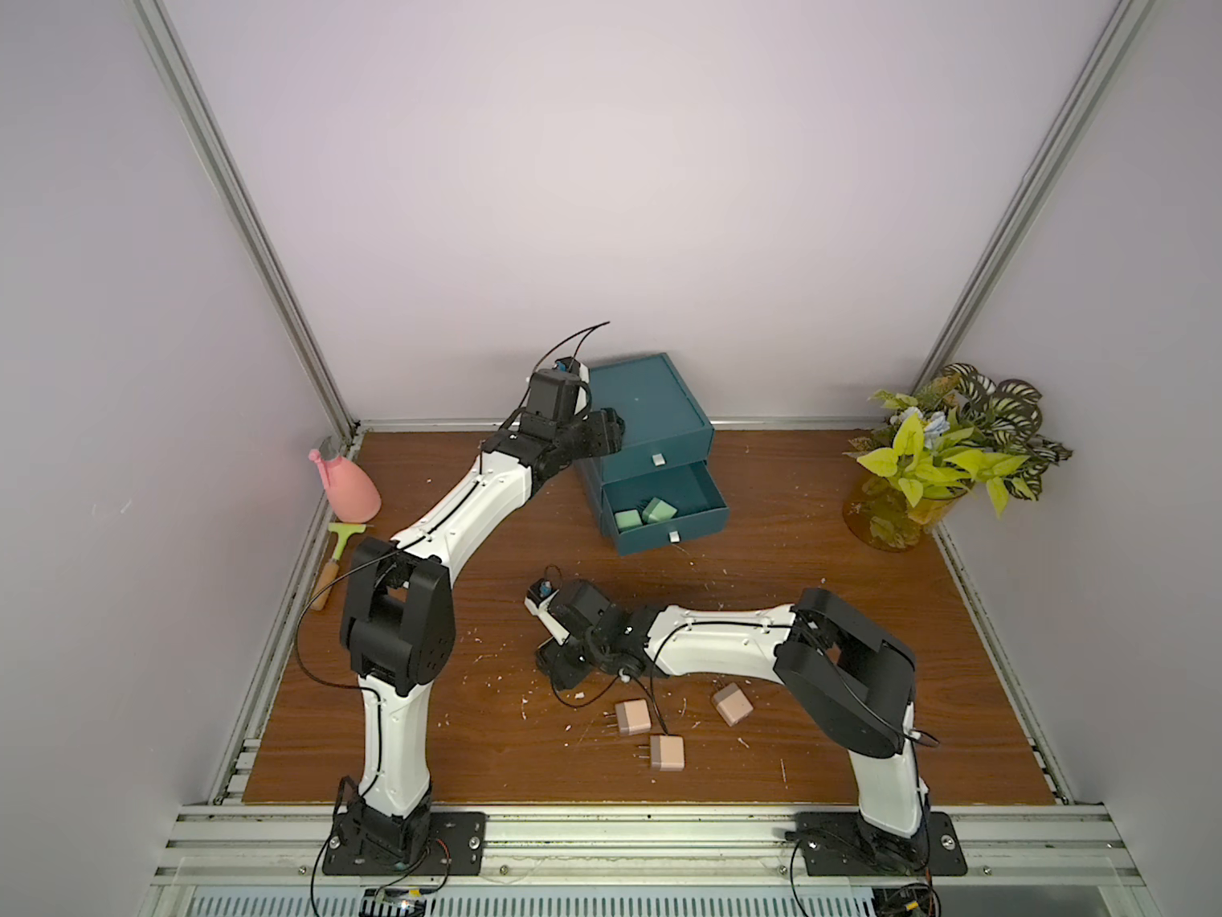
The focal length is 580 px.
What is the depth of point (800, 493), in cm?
112.5
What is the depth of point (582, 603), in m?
0.708
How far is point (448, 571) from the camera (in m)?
0.522
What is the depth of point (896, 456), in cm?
85.1
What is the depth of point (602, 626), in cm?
70.9
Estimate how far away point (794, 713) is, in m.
0.859
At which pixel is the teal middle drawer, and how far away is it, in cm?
(702, 515), 90.1 cm
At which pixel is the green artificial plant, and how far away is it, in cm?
(967, 427), 86.9 cm
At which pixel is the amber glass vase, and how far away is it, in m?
(901, 498), 0.799 m
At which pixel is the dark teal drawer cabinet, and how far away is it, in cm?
(659, 484), 91.8 cm
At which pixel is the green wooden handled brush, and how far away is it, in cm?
(340, 528), 108.1 cm
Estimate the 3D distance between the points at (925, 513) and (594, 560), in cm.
56.2
